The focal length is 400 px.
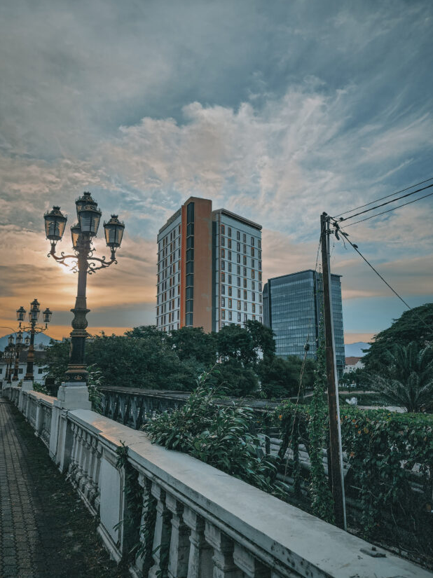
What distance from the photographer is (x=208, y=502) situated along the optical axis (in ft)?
7.21

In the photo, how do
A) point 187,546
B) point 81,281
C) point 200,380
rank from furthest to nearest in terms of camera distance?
1. point 81,281
2. point 200,380
3. point 187,546

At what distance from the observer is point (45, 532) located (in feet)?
14.9

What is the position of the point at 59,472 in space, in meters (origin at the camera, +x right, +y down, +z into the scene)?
(-2.70, 3.17, 7.10)

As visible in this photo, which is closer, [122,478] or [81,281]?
[122,478]

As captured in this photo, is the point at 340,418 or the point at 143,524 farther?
the point at 340,418

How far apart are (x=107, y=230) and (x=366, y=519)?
329 inches

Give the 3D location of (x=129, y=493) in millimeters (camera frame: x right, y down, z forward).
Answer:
(-721, 1706, 3424)

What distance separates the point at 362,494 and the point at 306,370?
45979mm

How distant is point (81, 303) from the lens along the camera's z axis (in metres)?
8.48

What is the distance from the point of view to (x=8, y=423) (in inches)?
582

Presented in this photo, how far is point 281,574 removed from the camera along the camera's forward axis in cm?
168

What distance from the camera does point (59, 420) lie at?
24.6 feet

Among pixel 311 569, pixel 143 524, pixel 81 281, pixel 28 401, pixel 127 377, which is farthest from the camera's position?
pixel 127 377

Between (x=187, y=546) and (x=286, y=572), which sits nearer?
(x=286, y=572)

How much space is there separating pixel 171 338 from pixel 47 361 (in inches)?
1190

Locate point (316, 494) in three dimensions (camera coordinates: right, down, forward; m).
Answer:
(2.19, 4.50, 8.92)

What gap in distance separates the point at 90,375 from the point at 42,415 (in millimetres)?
2019

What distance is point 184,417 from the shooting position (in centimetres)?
393

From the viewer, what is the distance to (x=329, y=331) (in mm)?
9339

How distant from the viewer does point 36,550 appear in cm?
407

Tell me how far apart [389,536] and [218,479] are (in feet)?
22.9

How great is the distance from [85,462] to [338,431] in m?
5.22
